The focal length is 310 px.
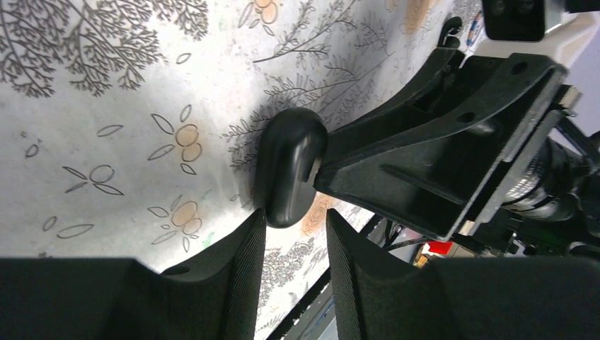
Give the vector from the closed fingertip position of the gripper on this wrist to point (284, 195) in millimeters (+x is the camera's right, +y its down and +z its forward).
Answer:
(-6, -8, 2)

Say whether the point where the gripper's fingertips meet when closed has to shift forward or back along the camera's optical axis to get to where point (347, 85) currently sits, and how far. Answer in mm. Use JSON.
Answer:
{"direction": "forward", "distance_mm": 41}

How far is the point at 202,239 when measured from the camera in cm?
14.9

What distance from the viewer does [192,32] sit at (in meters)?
0.100

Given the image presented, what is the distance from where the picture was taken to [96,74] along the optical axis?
0.084 meters

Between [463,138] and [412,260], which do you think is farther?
[412,260]

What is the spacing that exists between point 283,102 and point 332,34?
0.147ft

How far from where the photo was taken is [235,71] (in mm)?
120

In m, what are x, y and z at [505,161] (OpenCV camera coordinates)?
(0.109, -0.006, 0.160)

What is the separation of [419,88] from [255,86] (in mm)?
107

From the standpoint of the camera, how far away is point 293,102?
157mm

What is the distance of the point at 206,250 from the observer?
92 mm

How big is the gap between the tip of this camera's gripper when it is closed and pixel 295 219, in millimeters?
25

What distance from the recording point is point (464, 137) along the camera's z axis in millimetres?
159

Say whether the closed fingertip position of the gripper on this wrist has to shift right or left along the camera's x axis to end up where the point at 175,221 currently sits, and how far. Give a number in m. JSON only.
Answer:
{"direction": "left", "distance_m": 0.052}

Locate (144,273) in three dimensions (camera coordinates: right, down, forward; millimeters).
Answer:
(-18, 11, 34)

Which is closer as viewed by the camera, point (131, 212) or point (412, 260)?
point (131, 212)

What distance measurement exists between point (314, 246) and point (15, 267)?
246mm

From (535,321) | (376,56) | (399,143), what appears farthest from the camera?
(376,56)

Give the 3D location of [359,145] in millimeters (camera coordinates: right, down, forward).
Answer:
(34, -16, 179)

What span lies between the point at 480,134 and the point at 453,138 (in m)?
0.012

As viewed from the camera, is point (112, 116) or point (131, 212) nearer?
point (112, 116)

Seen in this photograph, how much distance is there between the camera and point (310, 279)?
299 mm

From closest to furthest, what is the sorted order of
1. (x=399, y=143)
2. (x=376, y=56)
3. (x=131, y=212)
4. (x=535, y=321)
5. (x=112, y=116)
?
(x=535, y=321)
(x=112, y=116)
(x=131, y=212)
(x=399, y=143)
(x=376, y=56)

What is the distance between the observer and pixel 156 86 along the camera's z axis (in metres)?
0.099

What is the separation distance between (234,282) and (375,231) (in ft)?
1.212
